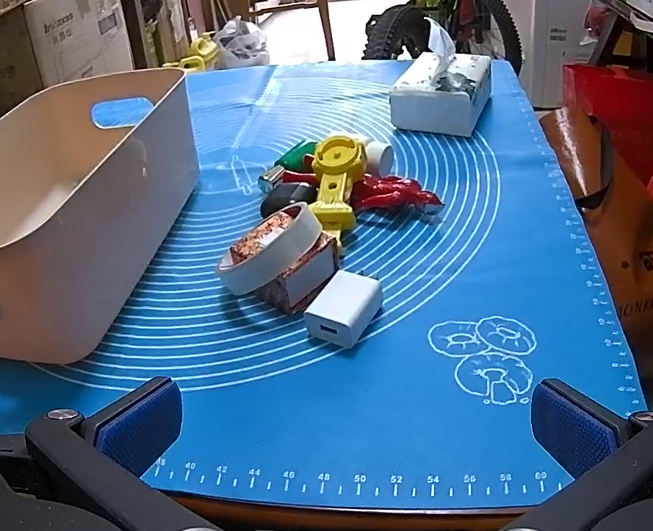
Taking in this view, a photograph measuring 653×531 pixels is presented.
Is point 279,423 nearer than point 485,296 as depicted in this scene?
Yes

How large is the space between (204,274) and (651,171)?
995 millimetres

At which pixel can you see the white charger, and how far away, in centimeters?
[342, 309], 35.5 centimeters

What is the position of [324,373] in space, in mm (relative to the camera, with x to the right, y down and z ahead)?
(-2, 69, 344)

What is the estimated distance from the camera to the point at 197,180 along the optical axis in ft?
1.77

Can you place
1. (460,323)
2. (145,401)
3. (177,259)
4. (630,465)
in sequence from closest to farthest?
(630,465) → (145,401) → (460,323) → (177,259)

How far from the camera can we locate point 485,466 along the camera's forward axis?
0.912ft

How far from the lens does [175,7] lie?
67.89 inches

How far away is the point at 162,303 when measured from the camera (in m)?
0.41

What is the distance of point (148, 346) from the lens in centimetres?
37.9

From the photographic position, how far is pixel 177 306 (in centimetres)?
41.1

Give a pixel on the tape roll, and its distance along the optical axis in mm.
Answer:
[272, 248], 361 mm

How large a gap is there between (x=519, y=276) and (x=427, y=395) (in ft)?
0.43

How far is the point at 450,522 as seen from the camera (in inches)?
10.10

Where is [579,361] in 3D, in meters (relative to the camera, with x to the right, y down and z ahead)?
(0.161, 0.062, 0.323)

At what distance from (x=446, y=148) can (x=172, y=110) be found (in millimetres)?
279

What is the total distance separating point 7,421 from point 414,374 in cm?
28.6

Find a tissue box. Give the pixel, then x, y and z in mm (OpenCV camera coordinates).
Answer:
(441, 90), at (120, -185, 551)

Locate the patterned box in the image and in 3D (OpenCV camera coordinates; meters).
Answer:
(294, 281), at (-0.022, 0.011, 0.376)

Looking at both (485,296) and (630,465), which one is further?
(485,296)

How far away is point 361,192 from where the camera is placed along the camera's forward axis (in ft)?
1.55
